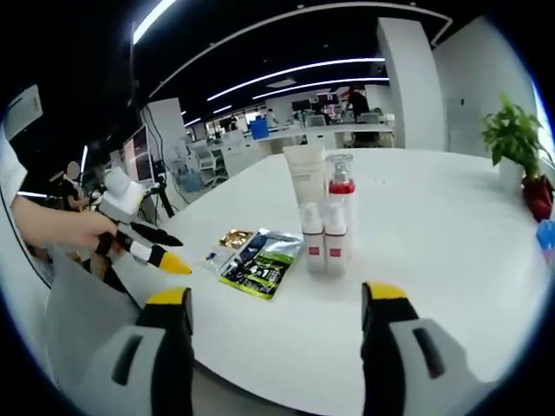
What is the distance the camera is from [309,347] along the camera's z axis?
16.5 centimetres

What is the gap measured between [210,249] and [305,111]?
5.178m

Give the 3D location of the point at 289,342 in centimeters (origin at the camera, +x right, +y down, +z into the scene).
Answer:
(1.6, 16.6, 17.6)

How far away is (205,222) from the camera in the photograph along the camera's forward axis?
1.701ft

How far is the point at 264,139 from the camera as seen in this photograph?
270.3 cm

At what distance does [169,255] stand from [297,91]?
6.003 meters

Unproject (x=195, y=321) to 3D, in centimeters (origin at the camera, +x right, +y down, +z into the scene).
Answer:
(-12.4, 17.7, 21.8)

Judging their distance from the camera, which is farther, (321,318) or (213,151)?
(213,151)

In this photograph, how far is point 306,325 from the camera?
0.636 ft

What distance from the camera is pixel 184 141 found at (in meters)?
3.499

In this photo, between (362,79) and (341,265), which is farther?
(362,79)

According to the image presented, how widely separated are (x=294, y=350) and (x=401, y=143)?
9.426 ft

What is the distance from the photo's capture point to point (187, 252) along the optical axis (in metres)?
0.392

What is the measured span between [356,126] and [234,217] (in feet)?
9.003

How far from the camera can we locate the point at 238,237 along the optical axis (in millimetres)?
416

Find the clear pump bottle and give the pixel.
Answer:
(339,186)

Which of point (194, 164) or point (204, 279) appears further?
point (194, 164)

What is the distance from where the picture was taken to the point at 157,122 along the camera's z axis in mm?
3447

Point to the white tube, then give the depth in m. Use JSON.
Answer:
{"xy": [304, 178], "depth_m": 0.258}
